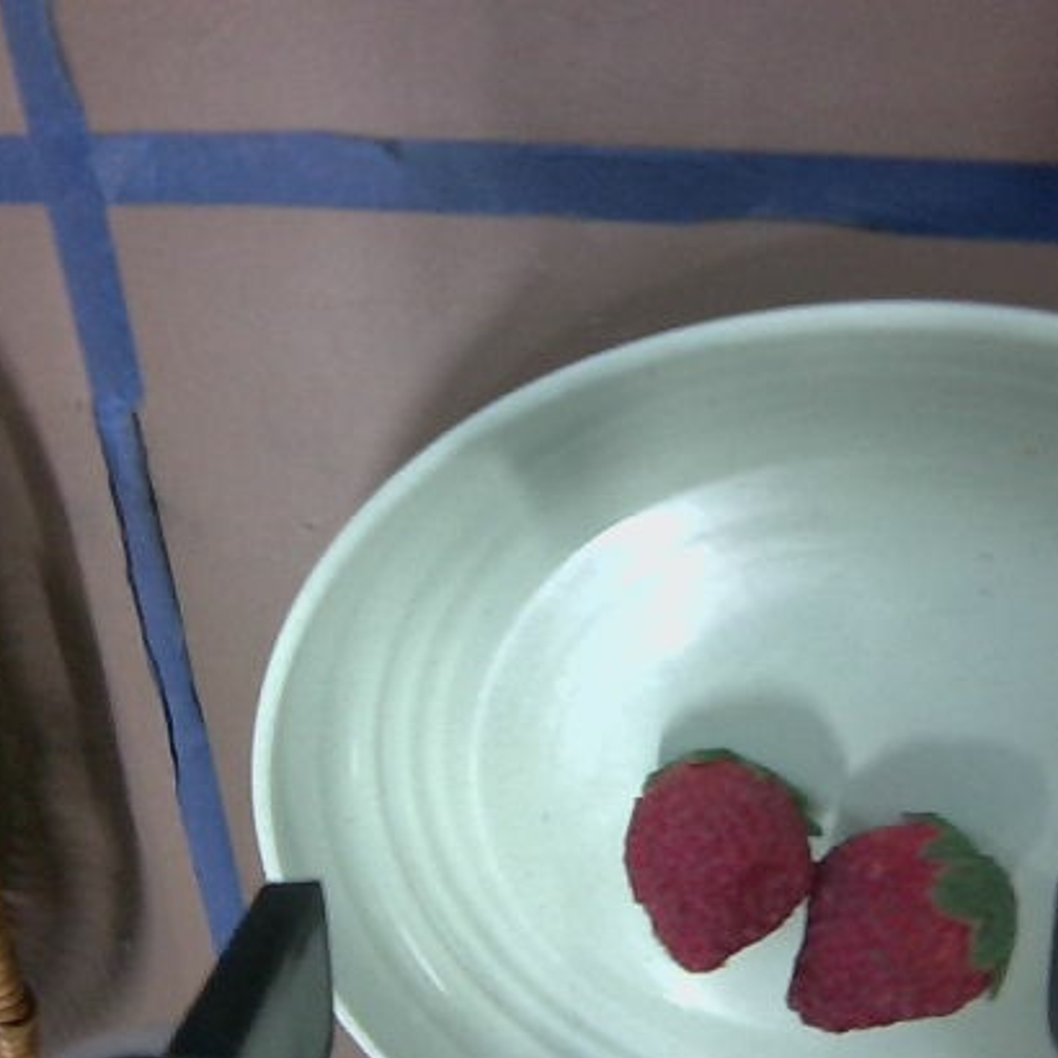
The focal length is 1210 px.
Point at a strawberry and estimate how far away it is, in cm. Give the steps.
Position in the image: (909, 930)
Edge pixels: (887, 1023), (937, 817)
Size in the image = sqrt((937 - 887)^2 + (1023 - 817)^2) = 212 px
Actual size ≈ 3.3 cm
Depth = focal length * actual size / size in the image = 1210 * 3.3 / 212 = 18.8 cm
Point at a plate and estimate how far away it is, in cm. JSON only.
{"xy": [1041, 579], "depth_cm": 16.9}
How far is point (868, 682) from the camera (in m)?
0.185
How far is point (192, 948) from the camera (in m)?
0.266
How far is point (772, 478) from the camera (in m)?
0.166
